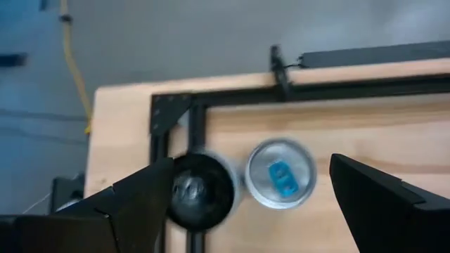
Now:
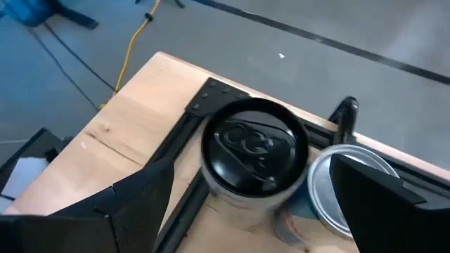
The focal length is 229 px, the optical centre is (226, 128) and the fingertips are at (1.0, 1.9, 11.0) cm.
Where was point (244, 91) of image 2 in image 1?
[186, 92]
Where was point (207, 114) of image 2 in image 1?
[168, 128]
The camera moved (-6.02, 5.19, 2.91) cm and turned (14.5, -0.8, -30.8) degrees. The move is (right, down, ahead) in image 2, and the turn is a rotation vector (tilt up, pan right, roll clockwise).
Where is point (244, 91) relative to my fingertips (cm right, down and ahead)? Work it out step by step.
Match in image 1: (186, 92)
Lens distortion: small
With the camera's turn undone = (186, 92) rotated by (-14.5, 0.8, 30.8) degrees = (198, 133)
Shift in x = 198 - 244 = -46 px
Pixels from centre = 198 - 226 = -28 px
Depth = (focal length * move right - pixels from centre * move ahead) / shift = (229 * (-6.02) - (-28) * 2.91) / (-46) = (-1378.58 - (-81.48)) / (-46) = -1297.1 / (-46) = 28.2 cm
Right of the camera = (x - centre x) * depth / focal length = (244 - 226) * 28.2 / 229 = 2.2 cm
Down from the camera = (y - centre y) * depth / focal length = (91 - 128) * 28.2 / 229 = -4.6 cm
Offset = (right, down, depth) - fingertips = (2.2, -4.6, 28.2) - (1.0, 1.9, 11.0) = (1.2, -6.5, 17.2) cm
Would closing now pinch that exact spot? no
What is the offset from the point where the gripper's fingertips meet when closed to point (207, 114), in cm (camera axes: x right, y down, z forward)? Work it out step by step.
Match in image 1: (168, 128)
Lens distortion: small
With the camera's turn undone = (168, 128) rotated by (-14.5, 0.8, 30.8) degrees = (163, 154)
Shift in x = 163 - 207 = -44 px
Pixels from centre = 163 - 226 = -63 px
Depth = (focal length * move right - pixels from centre * move ahead) / shift = (229 * (-6.02) - (-63) * 2.91) / (-44) = (-1378.58 - (-183.33)) / (-44) = -1195.25 / (-44) = 27.2 cm
Right of the camera = (x - centre x) * depth / focal length = (207 - 226) * 27.2 / 229 = -2.3 cm
Down from the camera = (y - centre y) * depth / focal length = (114 - 128) * 27.2 / 229 = -1.7 cm
Offset = (right, down, depth) - fingertips = (-2.3, -1.7, 27.2) - (1.0, 1.9, 11.0) = (-3.3, -3.6, 16.2) cm
Would closing now pinch that exact spot? no
